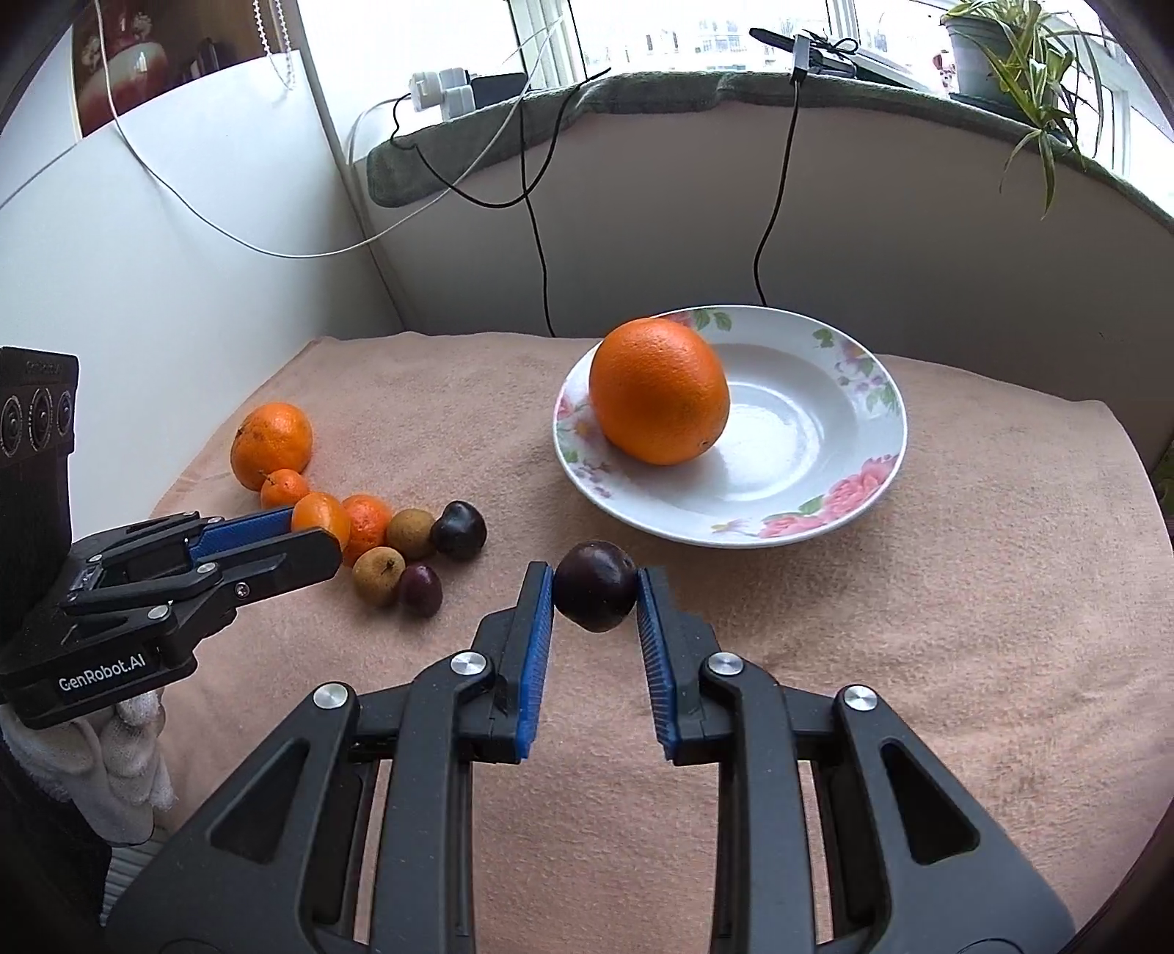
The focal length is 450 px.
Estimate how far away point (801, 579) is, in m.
0.170
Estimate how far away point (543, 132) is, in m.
0.339
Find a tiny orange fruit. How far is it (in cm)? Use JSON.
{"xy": [315, 508], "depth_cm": 14.0}
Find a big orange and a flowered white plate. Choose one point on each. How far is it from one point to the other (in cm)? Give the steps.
Big orange: at (658, 389), depth: about 18.7 cm
Flowered white plate: at (808, 448), depth: about 21.1 cm
Offset across the image: about 8.6 cm
Depth offset = 21.1 - 18.7 = 2.4 cm
Distance = sqrt(offset across the image^2 + depth offset^2) = sqrt(8.6^2 + 2.4^2) = 8.9 cm
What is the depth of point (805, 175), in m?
0.293
